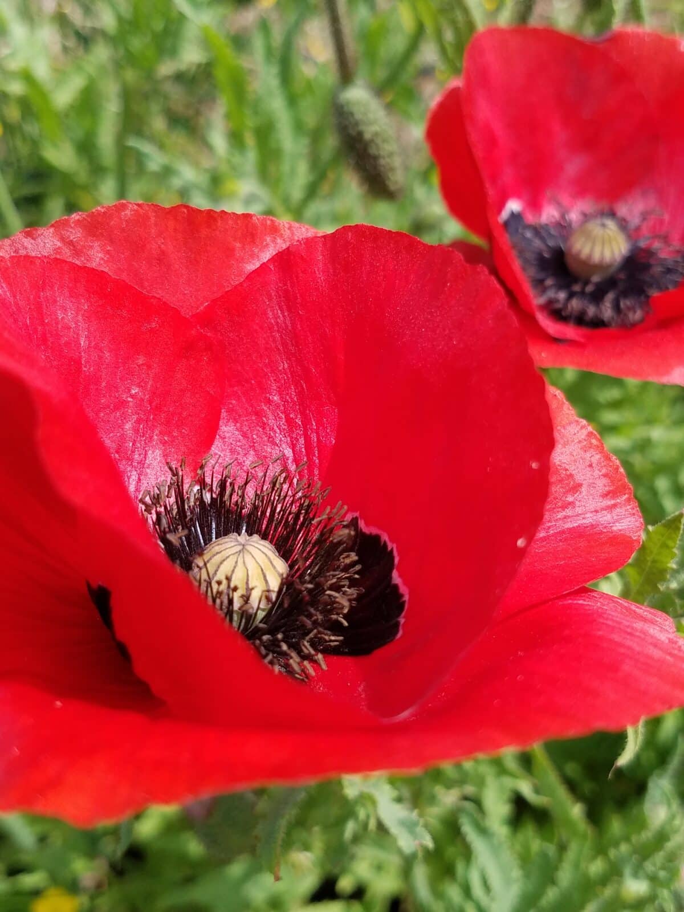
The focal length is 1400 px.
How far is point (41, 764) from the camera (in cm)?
11.3
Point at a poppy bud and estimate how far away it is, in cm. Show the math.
Location: (369, 139)
Opposite edges: (346, 86), (394, 199)
Size in pixels = √((394 − 346)² + (199 − 86)²) = 123 px
Real size ≈ 1.9 cm
Distance from the camera = focal length × real size ÷ size in pixels = 1400 × 1.9 ÷ 123 = 21.6 cm
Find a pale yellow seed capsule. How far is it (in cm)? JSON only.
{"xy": [240, 577], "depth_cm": 14.2}
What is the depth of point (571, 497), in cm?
14.3
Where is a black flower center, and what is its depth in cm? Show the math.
Location: (279, 562)
Opposite edges: (161, 483), (392, 638)
Size in pixels = √((392 − 161)² + (638 − 483)²) = 278 px
Real size ≈ 3.0 cm
Distance from the camera = focal length × real size ÷ size in pixels = 1400 × 3.0 ÷ 278 = 15.1 cm
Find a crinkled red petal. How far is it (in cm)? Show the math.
Location: (396, 423)
Opposite edges: (319, 237), (480, 631)
Size in pixels = √((480 − 319)² + (631 − 237)²) = 426 px
Real size ≈ 4.3 cm
Distance from the camera = focal length × real size ÷ size in pixels = 1400 × 4.3 ÷ 426 = 14.1 cm
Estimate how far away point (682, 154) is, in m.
0.203
